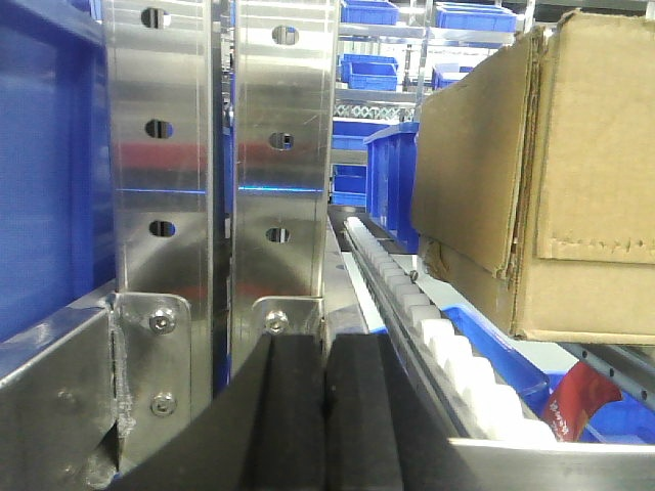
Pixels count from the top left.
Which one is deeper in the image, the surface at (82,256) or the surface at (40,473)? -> For the surface at (40,473) versus the surface at (82,256), the deeper object is the surface at (82,256).
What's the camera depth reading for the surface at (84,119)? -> The camera is separated from the surface at (84,119) by 0.274 m.
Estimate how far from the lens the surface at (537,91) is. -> The surface at (537,91) has a depth from the camera of 0.287 m.
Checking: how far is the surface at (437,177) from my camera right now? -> Along the camera's viewing axis, the surface at (437,177) is 0.473 m out.
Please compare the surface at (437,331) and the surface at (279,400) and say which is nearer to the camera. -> Looking at the surface at (437,331) and the surface at (279,400), the camera sits closer to the surface at (279,400).
